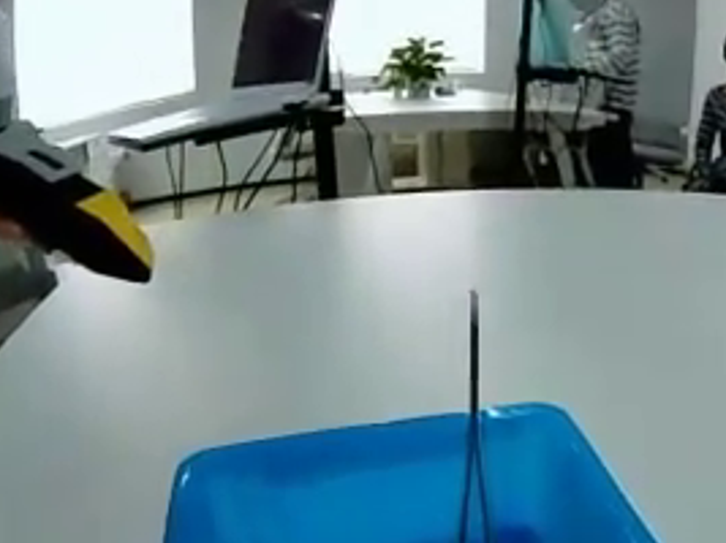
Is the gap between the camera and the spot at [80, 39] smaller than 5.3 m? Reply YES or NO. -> YES
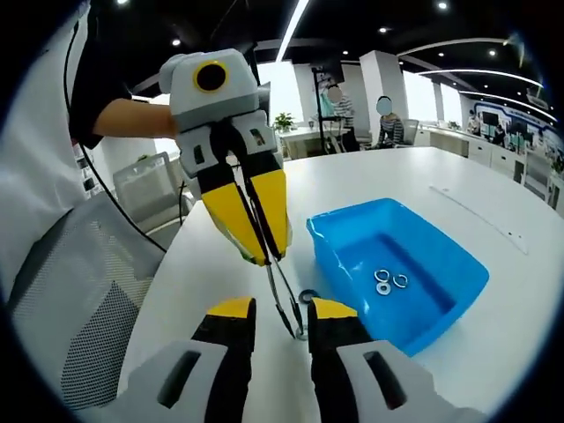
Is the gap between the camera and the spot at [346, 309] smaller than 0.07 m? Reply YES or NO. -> NO
